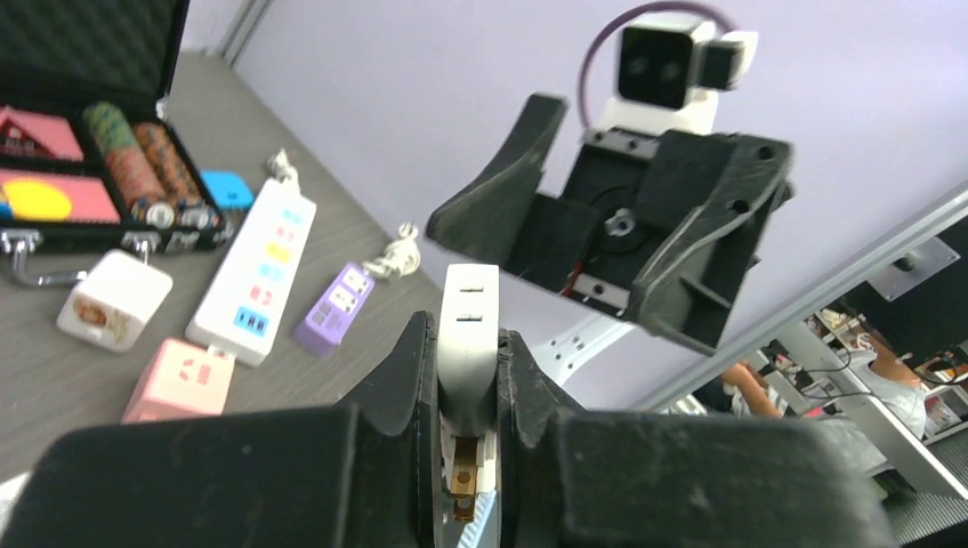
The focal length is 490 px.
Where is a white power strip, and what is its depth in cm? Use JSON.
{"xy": [233, 324], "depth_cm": 49.7}
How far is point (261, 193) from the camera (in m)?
0.670
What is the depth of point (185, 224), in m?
0.539
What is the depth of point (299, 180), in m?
0.810
